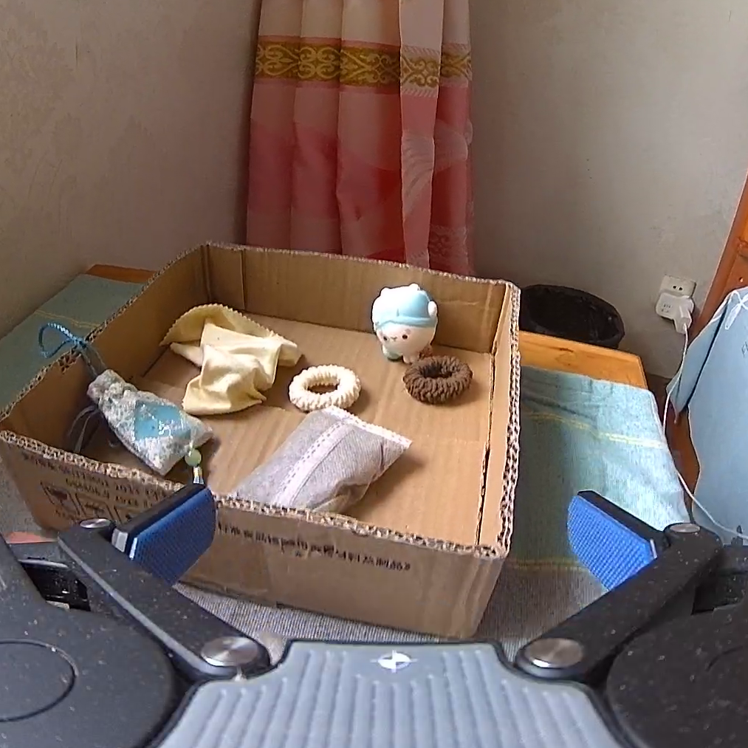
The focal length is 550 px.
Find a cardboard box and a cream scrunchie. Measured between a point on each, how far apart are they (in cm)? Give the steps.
Cardboard box: at (418, 556), depth: about 20.3 cm
Cream scrunchie: at (344, 379), depth: about 36.2 cm
Offset across the image: about 7.6 cm
Depth offset = 36.2 - 20.3 = 15.9 cm
Total distance = sqrt(offset across the image^2 + depth offset^2) = sqrt(7.6^2 + 15.9^2) = 17.6 cm
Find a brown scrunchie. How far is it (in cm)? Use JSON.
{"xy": [434, 379], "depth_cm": 36.8}
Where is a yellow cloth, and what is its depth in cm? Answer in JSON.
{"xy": [237, 356], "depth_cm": 34.7}
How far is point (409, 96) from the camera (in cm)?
75.0
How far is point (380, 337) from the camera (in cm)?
39.4
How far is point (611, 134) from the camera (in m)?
1.04
